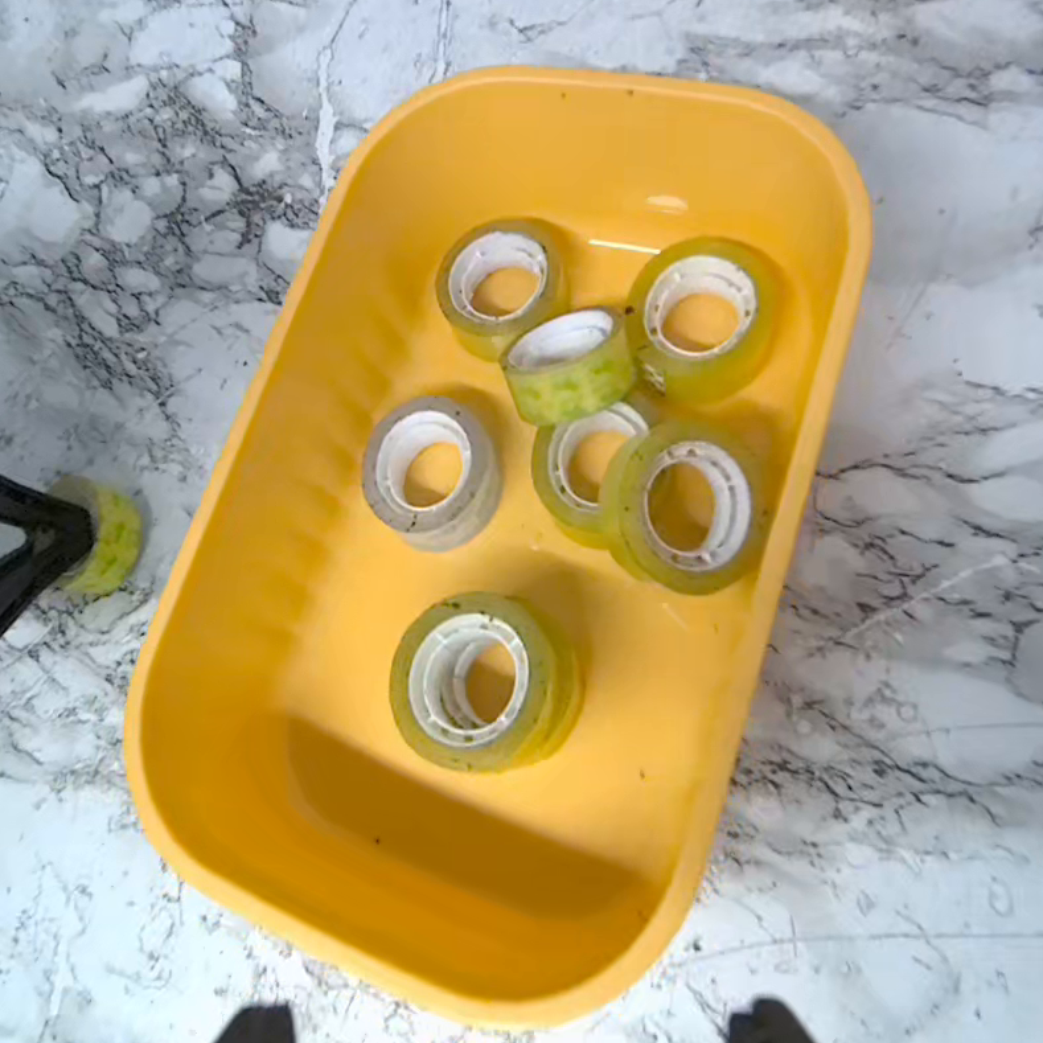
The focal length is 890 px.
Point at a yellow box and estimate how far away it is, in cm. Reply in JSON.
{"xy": [233, 611], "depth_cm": 27.9}
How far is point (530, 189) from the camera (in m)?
0.312
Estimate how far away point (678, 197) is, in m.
0.294
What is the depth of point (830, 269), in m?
0.257
